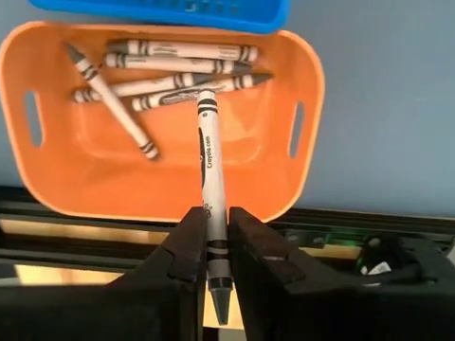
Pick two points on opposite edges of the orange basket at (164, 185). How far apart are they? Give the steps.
Actual span ≈ 15.5 cm
Opposite edges: (5, 118), (316, 128)
Apparent span = √((316 − 5)² + (128 − 118)²) = 311 px
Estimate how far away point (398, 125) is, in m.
0.207
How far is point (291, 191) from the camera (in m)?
0.168
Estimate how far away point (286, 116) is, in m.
0.179
